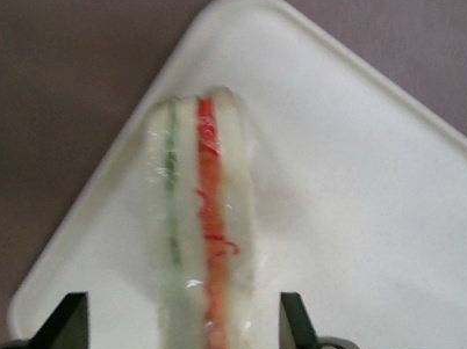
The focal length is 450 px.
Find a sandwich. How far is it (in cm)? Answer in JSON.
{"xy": [200, 239], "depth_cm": 20.9}
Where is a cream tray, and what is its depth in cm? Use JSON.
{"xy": [390, 227], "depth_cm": 25.8}
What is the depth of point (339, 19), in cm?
23.6
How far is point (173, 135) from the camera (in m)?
0.227
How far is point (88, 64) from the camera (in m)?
0.251
